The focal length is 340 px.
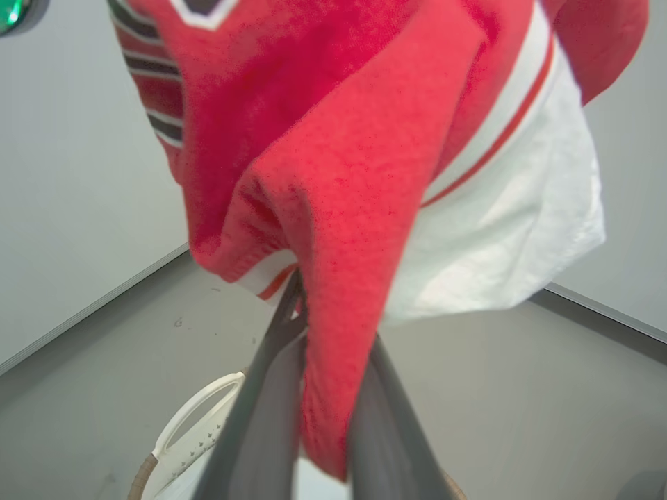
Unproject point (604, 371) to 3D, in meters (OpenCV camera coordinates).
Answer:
(0.453, 0.204, 0.587)

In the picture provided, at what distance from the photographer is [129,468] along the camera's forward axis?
43.8cm

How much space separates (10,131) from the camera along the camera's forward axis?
35.8 cm

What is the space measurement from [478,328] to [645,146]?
36.3 cm

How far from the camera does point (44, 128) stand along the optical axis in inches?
15.10

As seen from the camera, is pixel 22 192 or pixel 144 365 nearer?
pixel 22 192

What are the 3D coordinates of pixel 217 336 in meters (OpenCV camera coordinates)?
(-0.207, 0.155, 0.596)

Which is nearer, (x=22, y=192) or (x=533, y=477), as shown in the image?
(x=22, y=192)

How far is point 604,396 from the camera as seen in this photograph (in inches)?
21.84

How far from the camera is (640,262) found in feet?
1.67

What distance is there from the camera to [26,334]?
18.65 inches

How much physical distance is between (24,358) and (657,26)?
987 mm

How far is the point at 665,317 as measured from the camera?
52.7cm

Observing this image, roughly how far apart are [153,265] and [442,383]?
0.54 m

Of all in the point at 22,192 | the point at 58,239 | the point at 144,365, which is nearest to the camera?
the point at 22,192

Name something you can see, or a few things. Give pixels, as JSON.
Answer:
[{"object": "clothing", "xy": [352, 174]}]

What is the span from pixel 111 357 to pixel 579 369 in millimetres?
791

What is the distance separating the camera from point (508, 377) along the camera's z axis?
571 millimetres
